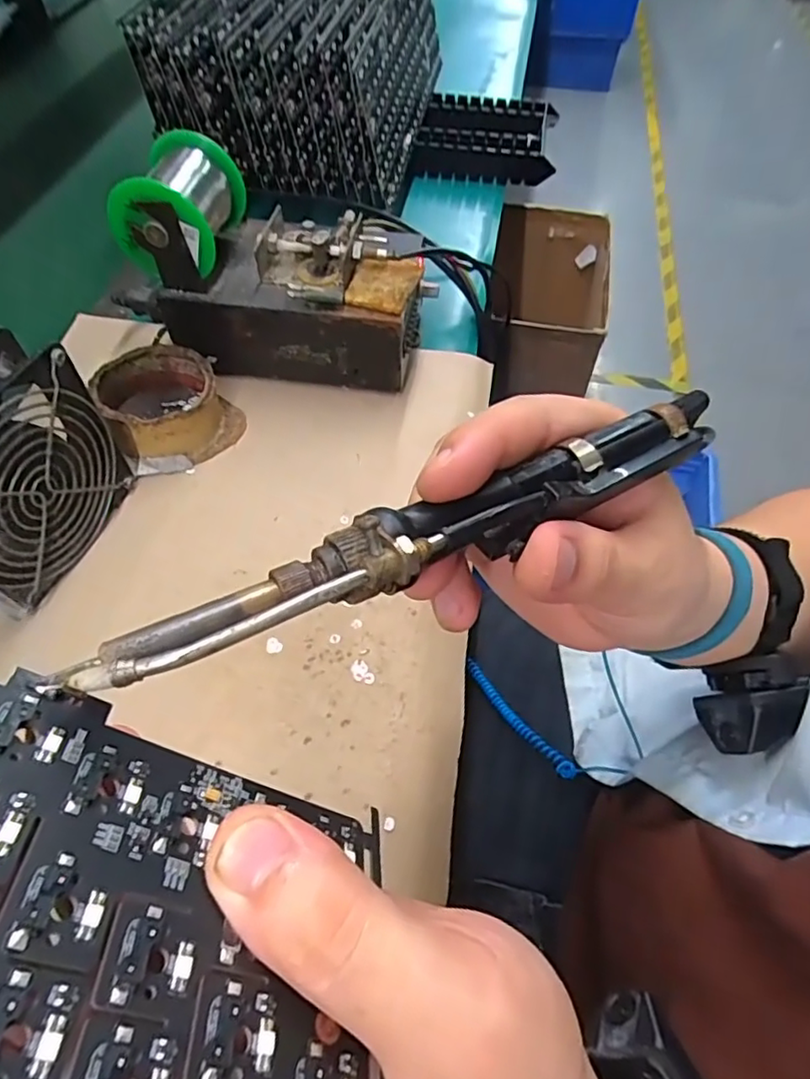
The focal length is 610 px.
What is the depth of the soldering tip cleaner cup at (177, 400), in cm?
43.7
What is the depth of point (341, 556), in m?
0.155
